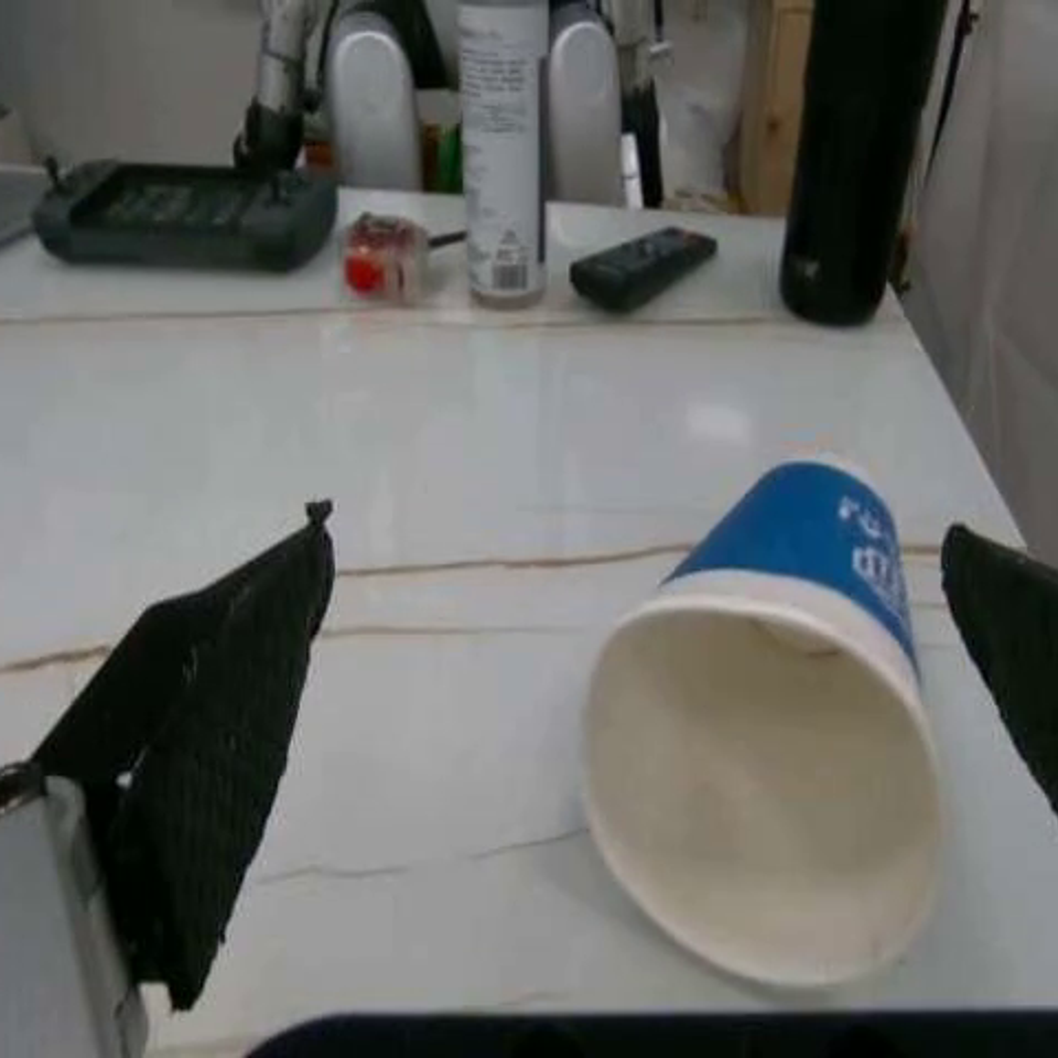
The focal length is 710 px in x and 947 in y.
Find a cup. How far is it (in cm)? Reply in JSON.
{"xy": [761, 794], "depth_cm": 20.9}
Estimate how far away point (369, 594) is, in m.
0.288
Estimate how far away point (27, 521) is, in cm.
31.8
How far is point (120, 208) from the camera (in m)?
0.525
